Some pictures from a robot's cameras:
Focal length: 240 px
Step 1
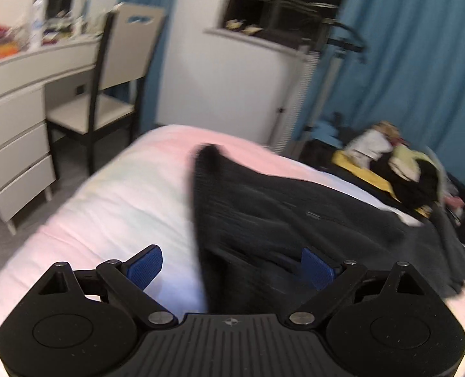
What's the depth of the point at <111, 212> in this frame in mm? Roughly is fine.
299 mm
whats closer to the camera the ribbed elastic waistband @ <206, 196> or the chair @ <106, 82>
The ribbed elastic waistband
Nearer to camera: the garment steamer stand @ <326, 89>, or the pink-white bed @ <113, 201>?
The pink-white bed
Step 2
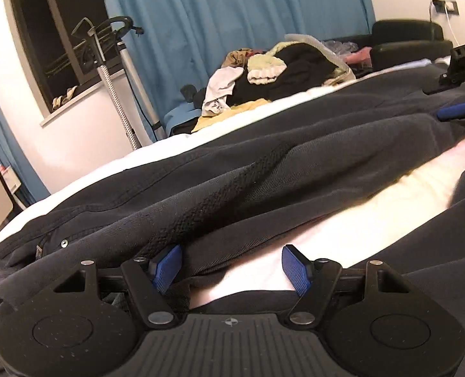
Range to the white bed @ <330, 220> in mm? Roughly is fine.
169 mm
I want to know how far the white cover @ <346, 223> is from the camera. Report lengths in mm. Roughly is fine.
160 mm
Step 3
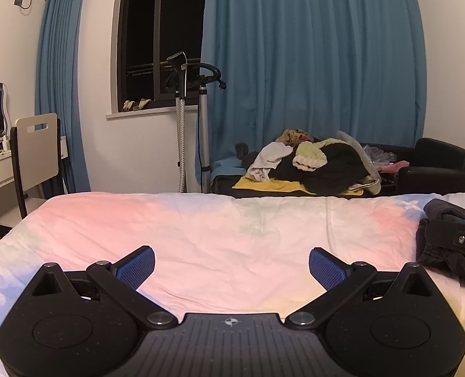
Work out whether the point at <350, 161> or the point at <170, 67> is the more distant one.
The point at <170, 67>
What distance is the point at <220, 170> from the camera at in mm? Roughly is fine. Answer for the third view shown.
1375 mm
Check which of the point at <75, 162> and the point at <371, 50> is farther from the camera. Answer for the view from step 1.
The point at <75, 162>
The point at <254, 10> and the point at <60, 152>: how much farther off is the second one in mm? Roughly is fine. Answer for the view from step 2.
183 mm
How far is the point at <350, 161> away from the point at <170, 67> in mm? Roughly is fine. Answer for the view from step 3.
1326 mm
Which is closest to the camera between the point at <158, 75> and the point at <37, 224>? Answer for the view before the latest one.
The point at <37, 224>
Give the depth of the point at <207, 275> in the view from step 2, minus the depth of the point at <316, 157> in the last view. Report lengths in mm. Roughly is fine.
-967 mm
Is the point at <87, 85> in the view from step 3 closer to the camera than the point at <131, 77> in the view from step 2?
No
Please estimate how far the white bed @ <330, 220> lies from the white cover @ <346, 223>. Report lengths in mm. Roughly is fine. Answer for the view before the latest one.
13 mm
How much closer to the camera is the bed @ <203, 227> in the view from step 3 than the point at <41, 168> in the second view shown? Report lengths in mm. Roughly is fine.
828 mm
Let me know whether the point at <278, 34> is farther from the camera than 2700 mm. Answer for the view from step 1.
No
